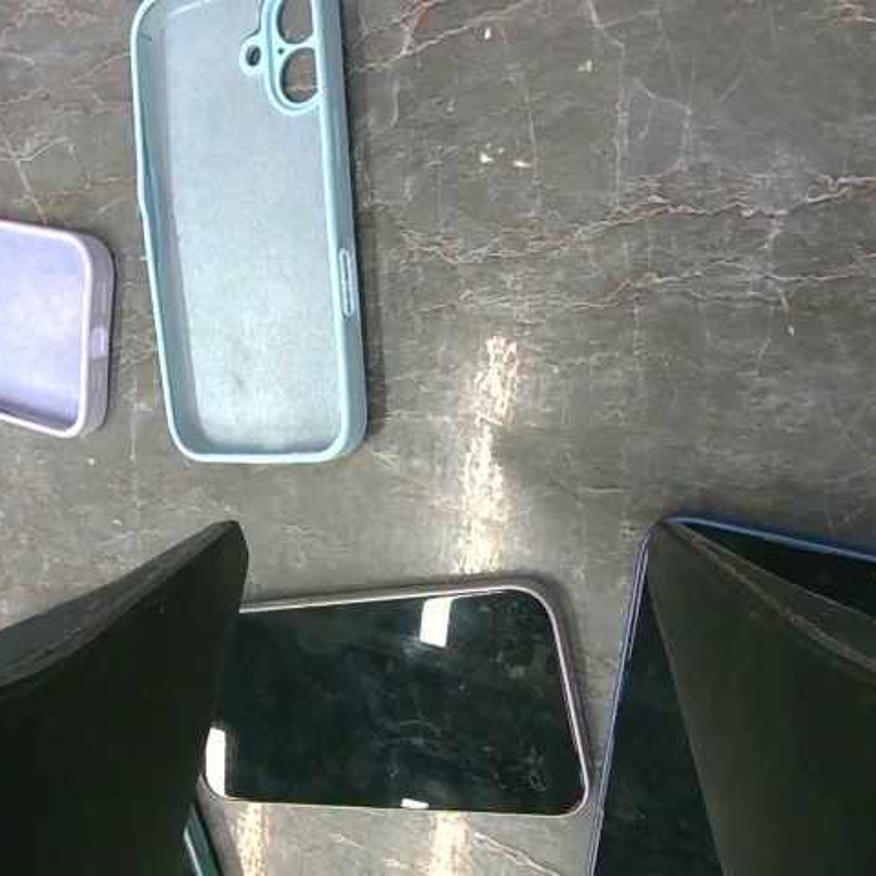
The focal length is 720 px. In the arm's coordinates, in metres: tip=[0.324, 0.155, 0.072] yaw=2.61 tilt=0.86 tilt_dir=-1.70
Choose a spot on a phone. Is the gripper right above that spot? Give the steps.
Phone: at (424, 698)
Going straight down, the gripper lands at: (535, 494)
Gap right in the picture: about -0.034 m
Gap up in the picture: about -0.064 m
Picture right, in the arm's axes = (cos(yaw), sin(yaw)) = (cos(2.61), sin(2.61)) = (-0.862, 0.507)
Picture up, in the arm's axes = (-sin(yaw), cos(yaw)) = (-0.507, -0.862)
Move = gap right * picture right + gap up * picture up = -0.034 * (-0.862, 0.507) + (-0.064) * (-0.507, -0.862) = (0.062, 0.038) m
Target = tip + move = (0.324, 0.155) + (0.062, 0.038) = (0.386, 0.193) m
Length of the move = sqrt(0.062^2 + 0.038^2) = 0.073 m
Lined up (within 0.02 m)? 0.073 >= 0.02, so no
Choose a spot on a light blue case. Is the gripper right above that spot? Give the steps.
Light blue case: at (245, 187)
Going straight down, the gripper lands at: (535, 494)
Gap right in the picture: about -0.095 m
Gap up in the picture: about 0.094 m
Picture right, in the arm's axes = (cos(yaw), sin(yaw)) = (cos(2.61), sin(2.61)) = (-0.862, 0.507)
Picture up, in the arm's axes = (-sin(yaw), cos(yaw)) = (-0.507, -0.862)
Move = gap right * picture right + gap up * picture up = -0.095 * (-0.862, 0.507) + 0.094 * (-0.507, -0.862) = (0.034, -0.129) m
Target = tip + move = (0.324, 0.155) + (0.034, -0.129) = (0.358, 0.026) m
Length of the move = sqrt(0.034^2 + (-0.129)^2) = 0.133 m
Lined up (within 0.02 m)? 0.133 >= 0.02, so no
